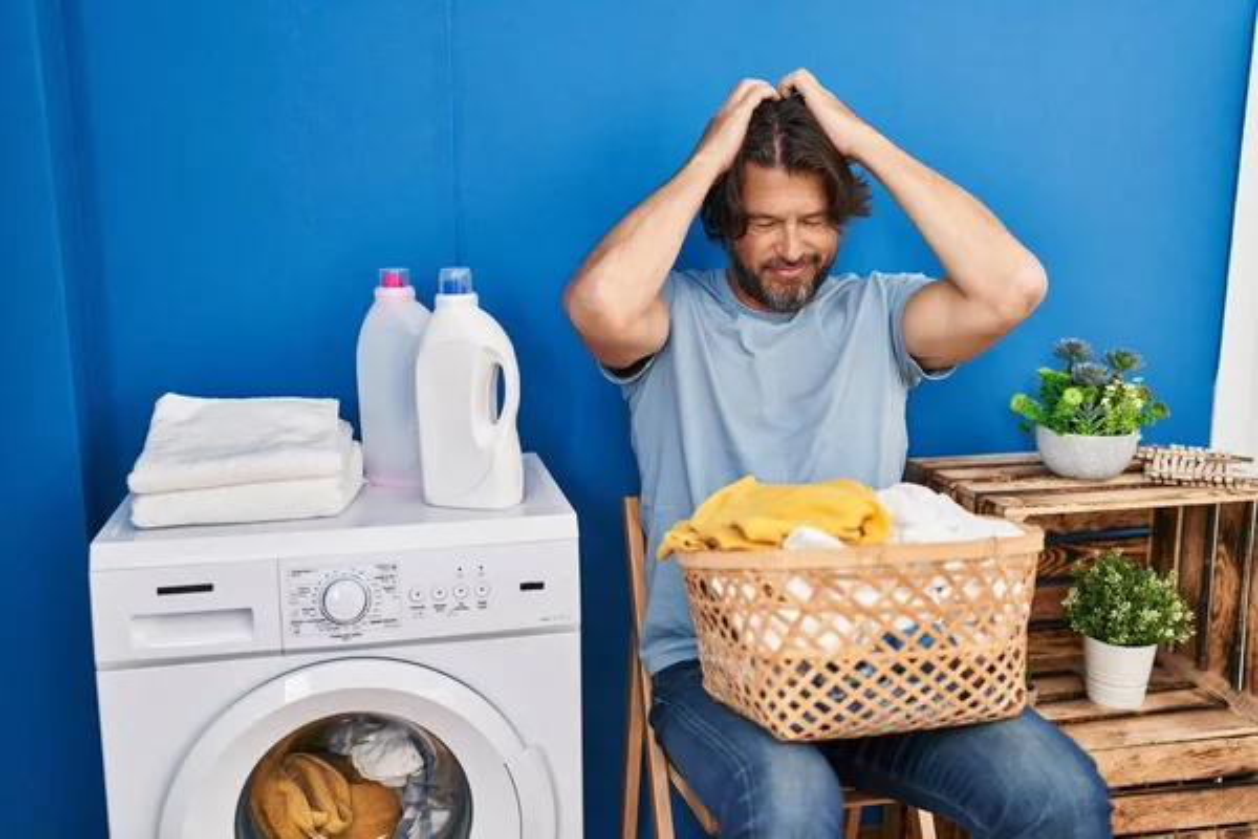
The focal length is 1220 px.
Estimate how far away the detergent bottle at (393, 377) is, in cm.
184.6
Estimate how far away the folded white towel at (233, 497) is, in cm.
164.2
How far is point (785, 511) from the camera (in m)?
1.41
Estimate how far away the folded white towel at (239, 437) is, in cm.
170.7
